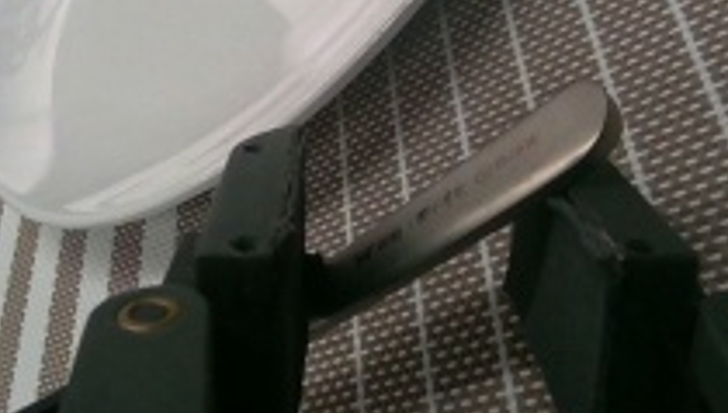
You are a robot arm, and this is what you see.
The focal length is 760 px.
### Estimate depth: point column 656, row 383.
Point column 656, row 383 has a depth from the camera of 7.2 centimetres.

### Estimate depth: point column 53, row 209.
Point column 53, row 209 has a depth from the camera of 17.0 centimetres.

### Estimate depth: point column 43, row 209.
Point column 43, row 209 has a depth from the camera of 17.2 centimetres.

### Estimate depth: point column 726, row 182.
Point column 726, row 182 has a depth from the camera of 10.0 centimetres.

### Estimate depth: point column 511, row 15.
Point column 511, row 15 has a depth from the camera of 13.3 centimetres.

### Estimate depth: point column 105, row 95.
Point column 105, row 95 has a depth from the camera of 20.4 centimetres.

